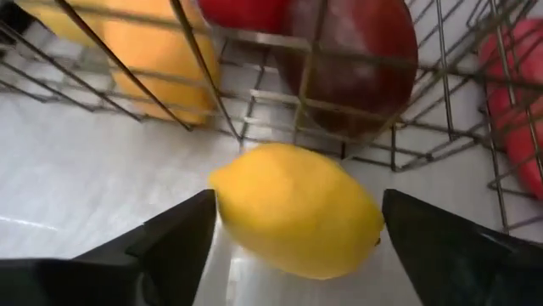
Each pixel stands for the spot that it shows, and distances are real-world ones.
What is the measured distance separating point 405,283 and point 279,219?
8.3 cm

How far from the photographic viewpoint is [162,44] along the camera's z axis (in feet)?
0.398

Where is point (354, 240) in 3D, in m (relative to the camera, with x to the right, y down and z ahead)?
(0.027, 0.029, 0.093)

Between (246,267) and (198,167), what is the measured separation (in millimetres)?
59

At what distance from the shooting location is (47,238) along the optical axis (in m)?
0.132

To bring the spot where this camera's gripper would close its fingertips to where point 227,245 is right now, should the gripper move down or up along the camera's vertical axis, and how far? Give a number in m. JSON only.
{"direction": "down", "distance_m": 0.025}

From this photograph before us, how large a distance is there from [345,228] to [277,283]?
5.6cm

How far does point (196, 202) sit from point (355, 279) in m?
0.087

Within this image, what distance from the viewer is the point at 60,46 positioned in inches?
7.30

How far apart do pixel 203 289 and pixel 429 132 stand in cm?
15.5

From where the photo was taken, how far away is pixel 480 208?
0.485 feet

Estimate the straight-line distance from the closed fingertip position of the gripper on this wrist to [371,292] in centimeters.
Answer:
6.0

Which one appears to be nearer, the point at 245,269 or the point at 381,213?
the point at 381,213

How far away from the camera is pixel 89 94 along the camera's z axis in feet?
0.557

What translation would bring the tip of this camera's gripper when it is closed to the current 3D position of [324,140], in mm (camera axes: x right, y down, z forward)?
(19, -28, 51)

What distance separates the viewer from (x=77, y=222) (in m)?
0.136

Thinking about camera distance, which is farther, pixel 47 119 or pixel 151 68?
pixel 47 119

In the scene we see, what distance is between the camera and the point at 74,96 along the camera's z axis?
0.169m

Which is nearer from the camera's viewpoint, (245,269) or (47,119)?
(245,269)

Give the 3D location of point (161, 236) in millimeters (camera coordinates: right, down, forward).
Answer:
(-28, 20, 68)

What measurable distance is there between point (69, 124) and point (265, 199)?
0.139 meters

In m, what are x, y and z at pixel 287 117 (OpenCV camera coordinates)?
(0.008, -0.023, 0.169)

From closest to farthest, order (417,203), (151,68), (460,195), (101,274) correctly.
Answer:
(101,274), (417,203), (151,68), (460,195)

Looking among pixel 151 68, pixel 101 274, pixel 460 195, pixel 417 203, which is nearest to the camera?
pixel 101 274

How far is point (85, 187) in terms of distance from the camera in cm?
14.4

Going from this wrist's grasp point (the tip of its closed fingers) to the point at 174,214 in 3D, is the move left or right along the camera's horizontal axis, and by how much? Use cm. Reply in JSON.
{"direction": "left", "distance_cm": 4.0}

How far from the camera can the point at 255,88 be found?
0.174 m
